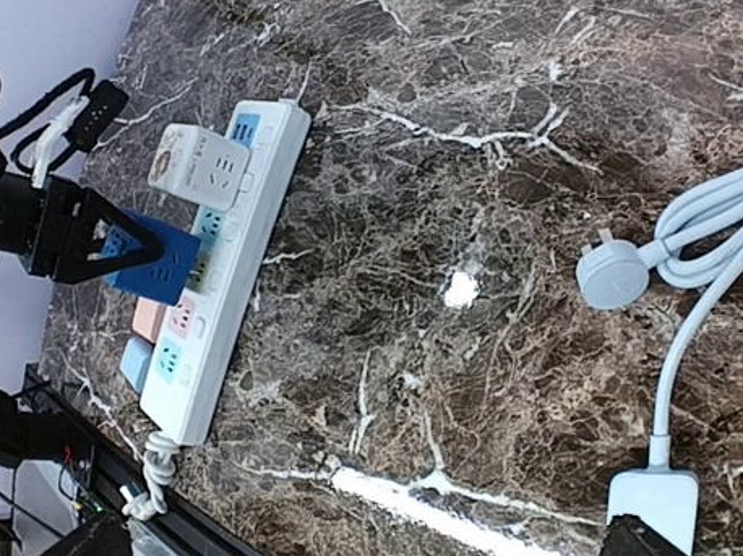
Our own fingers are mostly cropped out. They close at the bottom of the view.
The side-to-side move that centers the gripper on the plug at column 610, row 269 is 0.12 meters to the right.
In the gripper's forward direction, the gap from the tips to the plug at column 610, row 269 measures 0.17 meters.
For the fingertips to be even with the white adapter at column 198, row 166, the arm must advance 0.34 meters.
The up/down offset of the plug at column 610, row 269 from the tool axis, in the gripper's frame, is 0.02 meters down.
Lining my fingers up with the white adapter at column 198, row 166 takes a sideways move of 0.13 meters to the left.
